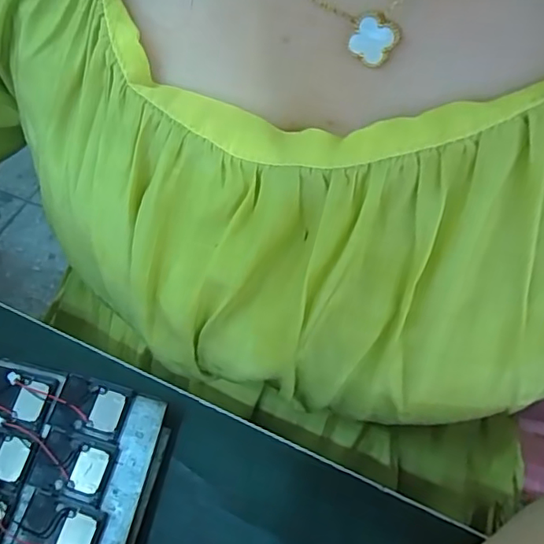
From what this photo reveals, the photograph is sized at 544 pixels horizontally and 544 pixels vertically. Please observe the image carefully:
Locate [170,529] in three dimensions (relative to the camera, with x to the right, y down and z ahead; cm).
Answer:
(-4.2, 10.4, 22.1)

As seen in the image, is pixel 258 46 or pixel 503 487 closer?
pixel 258 46

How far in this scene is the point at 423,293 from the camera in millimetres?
181

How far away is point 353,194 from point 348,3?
0.180 feet

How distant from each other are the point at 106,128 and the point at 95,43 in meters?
0.028

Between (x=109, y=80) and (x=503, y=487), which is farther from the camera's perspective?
(x=503, y=487)

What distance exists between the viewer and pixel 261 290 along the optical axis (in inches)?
7.85

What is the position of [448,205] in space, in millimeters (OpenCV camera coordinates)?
(46, -18, 168)

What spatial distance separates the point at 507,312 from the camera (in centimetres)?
18.0

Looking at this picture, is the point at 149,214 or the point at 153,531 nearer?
the point at 149,214

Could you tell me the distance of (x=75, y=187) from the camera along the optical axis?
20.6cm

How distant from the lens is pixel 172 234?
0.195 metres

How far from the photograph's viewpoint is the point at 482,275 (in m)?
0.178

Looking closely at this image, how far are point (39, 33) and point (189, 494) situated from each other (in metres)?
0.189

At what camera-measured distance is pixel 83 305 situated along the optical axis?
0.380 m

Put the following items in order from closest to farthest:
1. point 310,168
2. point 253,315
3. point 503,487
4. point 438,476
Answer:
point 310,168
point 253,315
point 438,476
point 503,487

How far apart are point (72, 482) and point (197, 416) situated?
6.2 centimetres

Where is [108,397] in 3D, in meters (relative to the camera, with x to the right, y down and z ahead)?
(-0.069, 0.053, 0.226)

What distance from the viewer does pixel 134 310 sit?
0.692ft

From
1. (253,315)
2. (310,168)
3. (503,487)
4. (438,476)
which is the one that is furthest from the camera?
(503,487)

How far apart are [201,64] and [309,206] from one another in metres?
0.063

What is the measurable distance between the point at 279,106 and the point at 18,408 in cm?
15.8

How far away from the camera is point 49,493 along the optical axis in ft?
0.670
